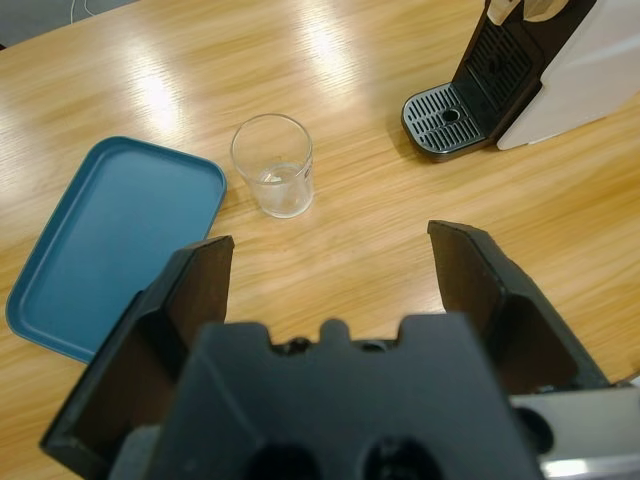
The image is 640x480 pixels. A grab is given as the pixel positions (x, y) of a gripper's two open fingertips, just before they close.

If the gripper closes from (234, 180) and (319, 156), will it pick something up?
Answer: Yes

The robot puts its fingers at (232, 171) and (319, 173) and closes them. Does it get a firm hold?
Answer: Yes

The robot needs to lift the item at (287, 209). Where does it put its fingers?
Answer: [[229, 171], [319, 148]]

